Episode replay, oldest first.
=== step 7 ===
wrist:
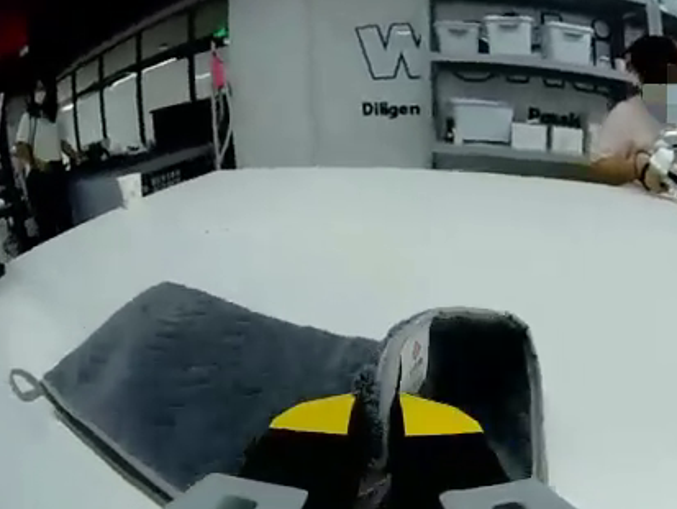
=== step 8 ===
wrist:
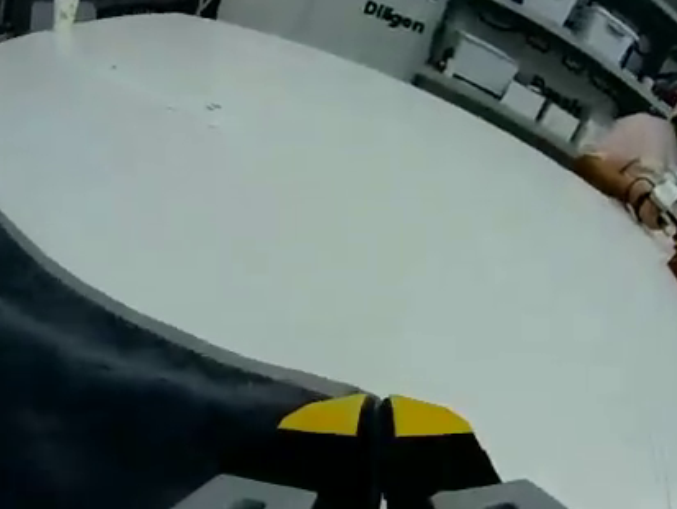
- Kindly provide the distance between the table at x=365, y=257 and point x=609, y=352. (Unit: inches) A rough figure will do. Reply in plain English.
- My estimate is 9 inches.
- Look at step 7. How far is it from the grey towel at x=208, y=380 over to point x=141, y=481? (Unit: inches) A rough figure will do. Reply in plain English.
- Approximately 4 inches.
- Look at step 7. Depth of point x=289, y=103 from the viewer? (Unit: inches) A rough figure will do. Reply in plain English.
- I'd estimate 104 inches.
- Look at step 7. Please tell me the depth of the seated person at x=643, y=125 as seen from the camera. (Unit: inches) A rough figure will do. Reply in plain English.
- Estimated at 31 inches.
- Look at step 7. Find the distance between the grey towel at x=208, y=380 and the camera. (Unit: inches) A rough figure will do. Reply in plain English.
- Around 9 inches.
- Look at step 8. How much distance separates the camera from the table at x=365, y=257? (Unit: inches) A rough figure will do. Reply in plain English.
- It's 9 inches away.
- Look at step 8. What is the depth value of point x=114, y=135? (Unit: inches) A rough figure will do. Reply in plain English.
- 9 inches from the camera.
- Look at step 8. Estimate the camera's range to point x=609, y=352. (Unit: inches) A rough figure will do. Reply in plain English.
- Approximately 9 inches.
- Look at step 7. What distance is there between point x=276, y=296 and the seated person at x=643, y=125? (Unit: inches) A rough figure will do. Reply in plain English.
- Close to 50 inches.
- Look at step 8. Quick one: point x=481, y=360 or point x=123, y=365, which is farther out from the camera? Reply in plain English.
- Point x=481, y=360.
